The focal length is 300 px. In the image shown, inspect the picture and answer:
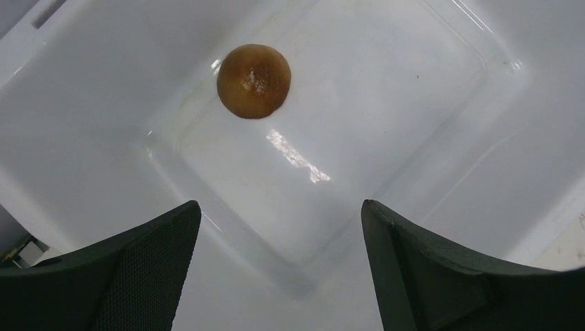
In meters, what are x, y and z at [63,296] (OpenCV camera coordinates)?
(-0.047, 0.026, 0.060)

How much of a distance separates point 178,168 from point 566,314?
0.324 meters

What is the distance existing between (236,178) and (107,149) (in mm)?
123

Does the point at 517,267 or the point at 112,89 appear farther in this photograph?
the point at 112,89

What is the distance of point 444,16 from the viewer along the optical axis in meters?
0.321

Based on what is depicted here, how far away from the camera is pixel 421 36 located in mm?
321

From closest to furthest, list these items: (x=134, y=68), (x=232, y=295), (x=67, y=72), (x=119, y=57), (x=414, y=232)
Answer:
(x=414, y=232), (x=67, y=72), (x=119, y=57), (x=134, y=68), (x=232, y=295)

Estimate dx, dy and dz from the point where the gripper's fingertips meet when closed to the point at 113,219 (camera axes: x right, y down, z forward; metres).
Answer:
(-0.125, 0.018, 0.067)

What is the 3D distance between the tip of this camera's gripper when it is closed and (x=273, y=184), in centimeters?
17.1

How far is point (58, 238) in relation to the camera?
0.585 ft

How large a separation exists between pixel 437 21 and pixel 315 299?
326 mm

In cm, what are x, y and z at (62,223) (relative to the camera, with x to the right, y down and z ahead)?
(-14.4, 3.3, 18.2)

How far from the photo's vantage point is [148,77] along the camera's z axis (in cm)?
27.0

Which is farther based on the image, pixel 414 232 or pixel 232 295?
pixel 232 295

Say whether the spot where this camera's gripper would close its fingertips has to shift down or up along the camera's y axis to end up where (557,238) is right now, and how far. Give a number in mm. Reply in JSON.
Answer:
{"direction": "down", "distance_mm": 22}

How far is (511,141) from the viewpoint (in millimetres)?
260

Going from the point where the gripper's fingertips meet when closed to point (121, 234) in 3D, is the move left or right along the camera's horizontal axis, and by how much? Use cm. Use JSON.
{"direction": "left", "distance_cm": 4.8}

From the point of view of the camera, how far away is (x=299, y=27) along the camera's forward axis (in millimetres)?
325

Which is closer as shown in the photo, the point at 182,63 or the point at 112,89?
the point at 112,89

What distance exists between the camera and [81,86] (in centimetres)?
21.8

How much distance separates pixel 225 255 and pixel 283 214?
0.250 feet

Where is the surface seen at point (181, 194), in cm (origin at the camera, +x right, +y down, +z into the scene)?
(-12.2, 2.7, 31.7)

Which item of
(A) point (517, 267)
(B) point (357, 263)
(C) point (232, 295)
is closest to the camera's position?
(A) point (517, 267)

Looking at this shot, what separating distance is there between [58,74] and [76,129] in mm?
49

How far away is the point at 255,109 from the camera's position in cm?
30.4

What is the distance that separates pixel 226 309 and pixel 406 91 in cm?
28.0

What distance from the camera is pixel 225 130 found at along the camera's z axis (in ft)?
1.058
